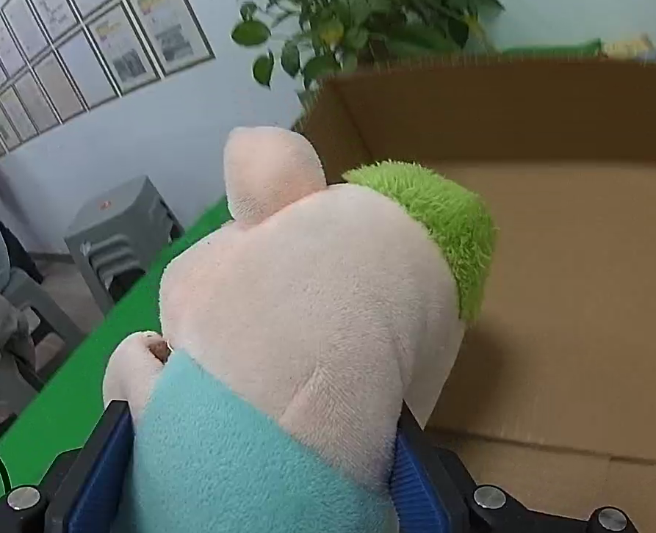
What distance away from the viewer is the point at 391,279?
0.109 m

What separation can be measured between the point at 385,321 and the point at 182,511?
6.2cm

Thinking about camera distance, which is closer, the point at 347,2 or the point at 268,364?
the point at 268,364

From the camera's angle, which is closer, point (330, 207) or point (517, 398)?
point (330, 207)

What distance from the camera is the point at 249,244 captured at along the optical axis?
0.360 feet

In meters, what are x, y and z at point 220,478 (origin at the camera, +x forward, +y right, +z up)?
(0.080, -0.020, -0.042)

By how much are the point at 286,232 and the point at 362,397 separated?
0.044 m

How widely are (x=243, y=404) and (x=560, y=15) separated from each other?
877mm

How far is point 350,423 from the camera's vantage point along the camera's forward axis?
0.093 meters

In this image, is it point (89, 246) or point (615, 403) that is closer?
point (615, 403)

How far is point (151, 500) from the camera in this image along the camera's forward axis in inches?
3.11

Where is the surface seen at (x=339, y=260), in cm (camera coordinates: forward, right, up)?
(10.7, 0.3, 0.1)

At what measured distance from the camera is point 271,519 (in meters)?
0.078

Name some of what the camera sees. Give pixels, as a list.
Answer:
- box floor [624,308]

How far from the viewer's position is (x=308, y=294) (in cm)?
10.1

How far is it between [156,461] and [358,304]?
0.057 metres

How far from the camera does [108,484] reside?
0.250 feet

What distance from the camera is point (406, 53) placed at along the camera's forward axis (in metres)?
0.596
